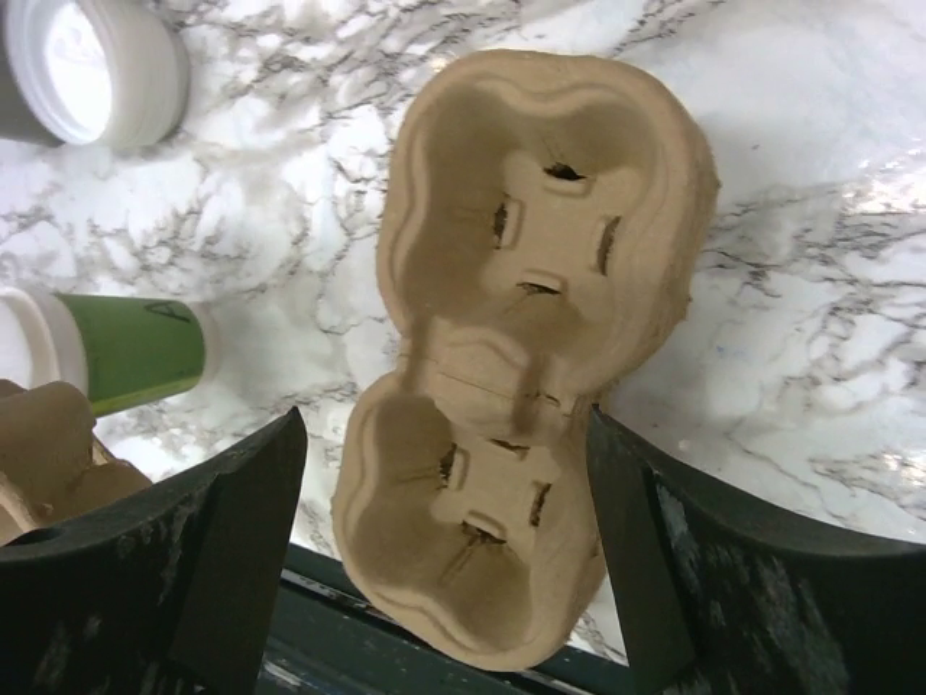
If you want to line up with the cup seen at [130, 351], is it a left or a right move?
For the cup seen at [130, 351], it's left.
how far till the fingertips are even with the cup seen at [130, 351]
That'd be 138 millimeters.
